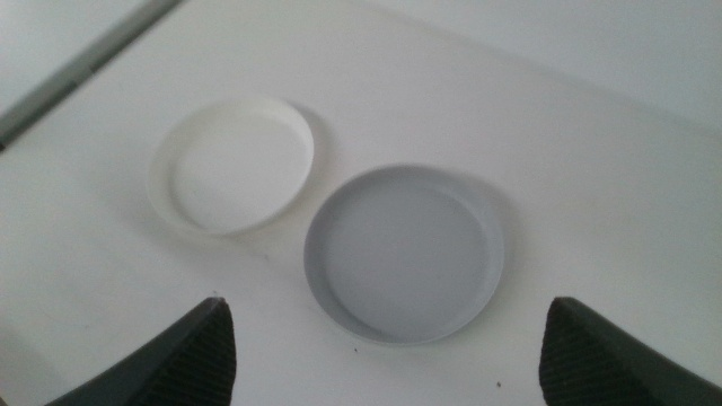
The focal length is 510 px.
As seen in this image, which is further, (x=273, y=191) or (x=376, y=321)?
(x=273, y=191)

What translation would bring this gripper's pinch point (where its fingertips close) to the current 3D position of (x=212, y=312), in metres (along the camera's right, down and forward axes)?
(-0.037, -0.009, -0.014)

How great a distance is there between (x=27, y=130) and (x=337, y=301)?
19.03 inches

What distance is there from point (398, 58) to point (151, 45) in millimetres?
349

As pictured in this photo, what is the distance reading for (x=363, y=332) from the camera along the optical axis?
1.456ft

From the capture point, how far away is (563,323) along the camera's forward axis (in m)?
0.11

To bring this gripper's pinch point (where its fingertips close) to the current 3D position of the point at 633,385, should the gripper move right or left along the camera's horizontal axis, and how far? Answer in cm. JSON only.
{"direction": "right", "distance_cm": 3.7}

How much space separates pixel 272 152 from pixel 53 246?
0.821 feet

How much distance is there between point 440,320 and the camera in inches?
17.76

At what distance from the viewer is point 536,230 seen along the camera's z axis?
495 mm

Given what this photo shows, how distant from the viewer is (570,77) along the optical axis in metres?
0.59

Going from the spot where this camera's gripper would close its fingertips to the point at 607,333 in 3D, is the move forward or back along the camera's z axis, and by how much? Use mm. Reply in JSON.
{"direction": "back", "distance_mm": 22}

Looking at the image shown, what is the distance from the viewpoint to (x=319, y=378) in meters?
0.44

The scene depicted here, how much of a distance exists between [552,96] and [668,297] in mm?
251

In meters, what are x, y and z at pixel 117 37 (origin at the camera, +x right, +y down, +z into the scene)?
(-0.357, -0.241, 0.754)

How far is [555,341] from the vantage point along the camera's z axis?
11.1 cm

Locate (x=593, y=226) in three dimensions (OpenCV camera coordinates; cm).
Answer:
(22.3, 2.3, 49.2)

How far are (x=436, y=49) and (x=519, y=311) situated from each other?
356mm

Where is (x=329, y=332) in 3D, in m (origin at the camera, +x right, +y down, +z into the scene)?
(-0.028, 0.117, 0.459)

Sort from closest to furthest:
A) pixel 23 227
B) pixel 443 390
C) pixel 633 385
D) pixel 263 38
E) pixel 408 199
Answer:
pixel 633 385, pixel 443 390, pixel 408 199, pixel 23 227, pixel 263 38

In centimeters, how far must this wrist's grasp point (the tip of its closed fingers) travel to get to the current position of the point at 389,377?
33.5

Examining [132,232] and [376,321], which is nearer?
[376,321]

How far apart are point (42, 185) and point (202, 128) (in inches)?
7.60

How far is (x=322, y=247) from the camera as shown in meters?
0.50

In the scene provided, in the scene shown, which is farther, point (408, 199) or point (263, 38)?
point (263, 38)

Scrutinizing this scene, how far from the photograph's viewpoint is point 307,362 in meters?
0.45

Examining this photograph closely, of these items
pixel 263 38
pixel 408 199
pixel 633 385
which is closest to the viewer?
pixel 633 385
